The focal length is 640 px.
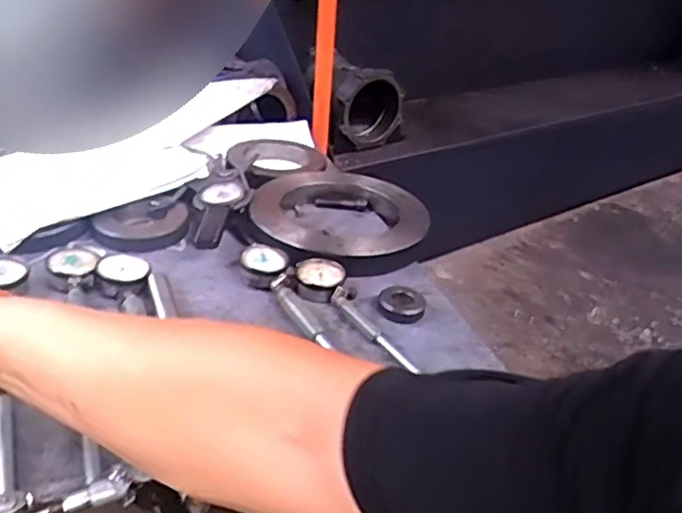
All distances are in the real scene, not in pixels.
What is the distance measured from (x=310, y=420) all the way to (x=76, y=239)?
553 mm

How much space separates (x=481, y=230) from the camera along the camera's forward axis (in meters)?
2.02

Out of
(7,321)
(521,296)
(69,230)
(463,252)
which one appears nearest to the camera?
(7,321)

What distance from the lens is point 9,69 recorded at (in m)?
1.95

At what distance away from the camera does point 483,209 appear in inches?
76.42

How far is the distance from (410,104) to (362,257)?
1.04m

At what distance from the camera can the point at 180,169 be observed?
0.91 metres

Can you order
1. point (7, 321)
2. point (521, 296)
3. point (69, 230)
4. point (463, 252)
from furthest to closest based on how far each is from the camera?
point (463, 252)
point (521, 296)
point (69, 230)
point (7, 321)

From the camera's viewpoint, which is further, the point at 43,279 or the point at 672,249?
the point at 672,249

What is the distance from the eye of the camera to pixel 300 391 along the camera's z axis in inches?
13.19

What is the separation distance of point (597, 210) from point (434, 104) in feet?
2.26

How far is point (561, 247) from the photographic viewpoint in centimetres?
183.7

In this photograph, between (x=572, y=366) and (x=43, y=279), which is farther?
(x=572, y=366)

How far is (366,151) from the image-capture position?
4.774ft

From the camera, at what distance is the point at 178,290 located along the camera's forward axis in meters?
0.70

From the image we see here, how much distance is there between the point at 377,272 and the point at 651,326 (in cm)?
99.9

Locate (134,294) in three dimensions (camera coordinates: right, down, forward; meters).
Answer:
(-0.215, 0.039, 0.668)

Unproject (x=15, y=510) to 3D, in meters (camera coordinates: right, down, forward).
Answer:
(-0.217, 0.169, 0.436)

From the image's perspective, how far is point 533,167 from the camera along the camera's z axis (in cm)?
183.6

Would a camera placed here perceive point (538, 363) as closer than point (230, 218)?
No

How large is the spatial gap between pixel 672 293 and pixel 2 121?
6.635ft

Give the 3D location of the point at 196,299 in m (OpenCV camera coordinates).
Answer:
(-0.157, 0.047, 0.699)

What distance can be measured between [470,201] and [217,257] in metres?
1.26
